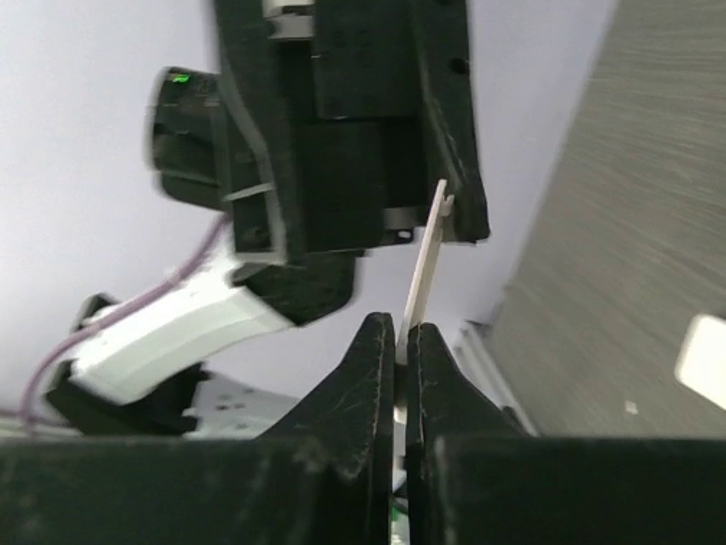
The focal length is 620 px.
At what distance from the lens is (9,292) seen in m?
0.840

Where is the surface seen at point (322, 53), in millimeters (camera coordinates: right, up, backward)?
(-15, 82, -234)

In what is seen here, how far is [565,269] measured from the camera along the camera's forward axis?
0.655m

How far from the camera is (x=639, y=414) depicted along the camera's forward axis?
1.598ft

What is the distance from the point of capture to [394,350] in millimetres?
116

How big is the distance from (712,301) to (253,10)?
381 mm

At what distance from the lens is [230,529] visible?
3.2cm

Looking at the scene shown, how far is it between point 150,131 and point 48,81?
532 millimetres

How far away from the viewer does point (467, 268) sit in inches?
34.89

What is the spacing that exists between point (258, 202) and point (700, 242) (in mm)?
381

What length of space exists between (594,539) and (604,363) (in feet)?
1.852

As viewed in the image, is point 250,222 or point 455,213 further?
point 250,222

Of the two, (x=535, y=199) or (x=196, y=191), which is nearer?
(x=196, y=191)

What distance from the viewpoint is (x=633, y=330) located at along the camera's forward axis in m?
0.520

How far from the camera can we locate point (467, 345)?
2.894 ft

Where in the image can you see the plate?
(426, 260)

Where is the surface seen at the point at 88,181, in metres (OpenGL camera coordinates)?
(-0.338, 0.113, -0.797)

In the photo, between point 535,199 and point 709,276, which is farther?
point 535,199
